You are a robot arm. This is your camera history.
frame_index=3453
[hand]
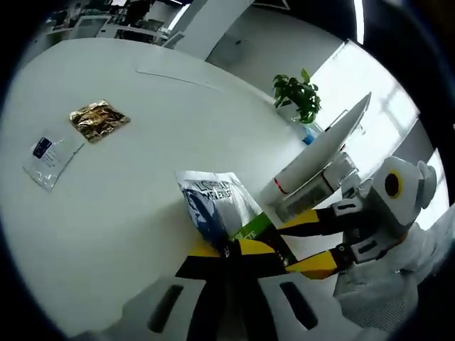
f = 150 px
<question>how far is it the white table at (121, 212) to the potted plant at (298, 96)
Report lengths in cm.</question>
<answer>95.1</answer>
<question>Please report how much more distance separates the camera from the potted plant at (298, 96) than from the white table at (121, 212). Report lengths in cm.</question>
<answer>66.7</answer>
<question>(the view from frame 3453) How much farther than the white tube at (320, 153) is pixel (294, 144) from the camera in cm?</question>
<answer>41.3</answer>
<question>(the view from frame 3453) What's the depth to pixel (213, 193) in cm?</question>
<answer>10.7</answer>
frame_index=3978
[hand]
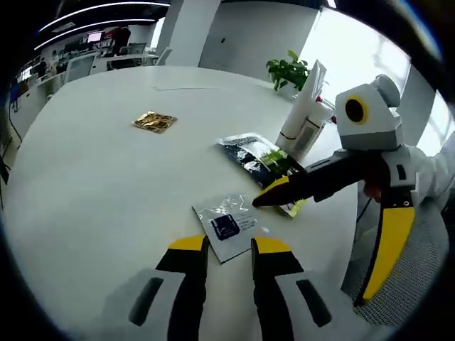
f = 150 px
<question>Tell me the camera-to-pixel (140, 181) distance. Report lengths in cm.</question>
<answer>14.2</answer>
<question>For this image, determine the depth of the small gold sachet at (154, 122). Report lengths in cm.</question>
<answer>22.8</answer>
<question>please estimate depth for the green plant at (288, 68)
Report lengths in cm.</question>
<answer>78.4</answer>
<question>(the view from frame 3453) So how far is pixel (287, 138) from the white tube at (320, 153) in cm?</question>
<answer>42.5</answer>
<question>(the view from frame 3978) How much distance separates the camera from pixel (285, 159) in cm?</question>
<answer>25.6</answer>
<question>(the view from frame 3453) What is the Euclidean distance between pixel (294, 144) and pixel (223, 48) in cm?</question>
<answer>329.2</answer>
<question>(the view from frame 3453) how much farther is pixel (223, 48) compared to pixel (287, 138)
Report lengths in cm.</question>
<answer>198.2</answer>
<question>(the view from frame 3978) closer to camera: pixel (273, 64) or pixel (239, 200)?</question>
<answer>pixel (239, 200)</answer>
